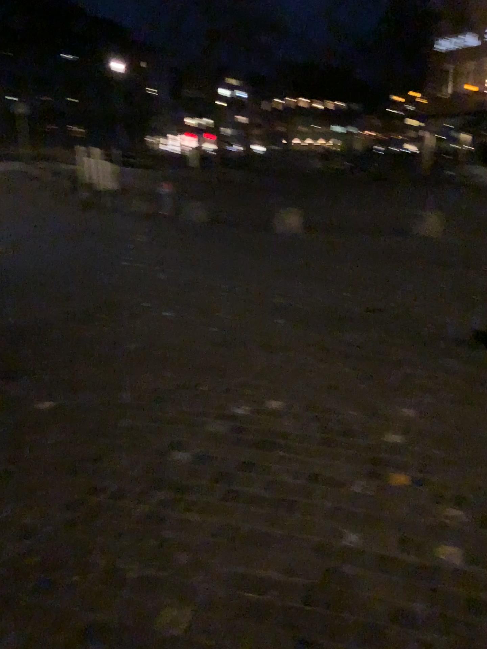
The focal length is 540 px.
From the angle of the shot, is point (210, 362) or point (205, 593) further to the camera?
point (210, 362)

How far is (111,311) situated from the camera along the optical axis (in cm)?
458

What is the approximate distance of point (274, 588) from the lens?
1643mm

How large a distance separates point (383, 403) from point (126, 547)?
1520mm

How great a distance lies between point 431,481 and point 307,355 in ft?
4.78

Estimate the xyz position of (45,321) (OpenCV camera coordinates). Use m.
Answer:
(-1.59, 0.04, 4.36)

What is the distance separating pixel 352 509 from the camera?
6.52 ft

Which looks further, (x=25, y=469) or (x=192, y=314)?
(x=192, y=314)

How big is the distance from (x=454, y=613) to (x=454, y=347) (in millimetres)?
2229

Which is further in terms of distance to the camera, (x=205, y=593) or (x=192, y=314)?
(x=192, y=314)

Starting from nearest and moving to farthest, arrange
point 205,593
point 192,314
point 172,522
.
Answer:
point 205,593 < point 172,522 < point 192,314

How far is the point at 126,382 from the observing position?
3.19 m

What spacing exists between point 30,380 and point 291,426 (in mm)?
1677

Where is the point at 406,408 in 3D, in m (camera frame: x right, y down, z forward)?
(0.83, 0.46, 2.73)

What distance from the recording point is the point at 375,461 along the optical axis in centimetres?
229

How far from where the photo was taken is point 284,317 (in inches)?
170

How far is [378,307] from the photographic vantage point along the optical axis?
14.8ft

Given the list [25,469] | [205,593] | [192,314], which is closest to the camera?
[205,593]

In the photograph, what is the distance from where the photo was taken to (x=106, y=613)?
5.12 feet

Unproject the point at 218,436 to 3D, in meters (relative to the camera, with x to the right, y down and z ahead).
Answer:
(-0.12, 0.56, 2.56)

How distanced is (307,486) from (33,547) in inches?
40.4

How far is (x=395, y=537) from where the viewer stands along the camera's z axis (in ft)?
6.03

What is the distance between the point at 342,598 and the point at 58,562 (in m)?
0.92
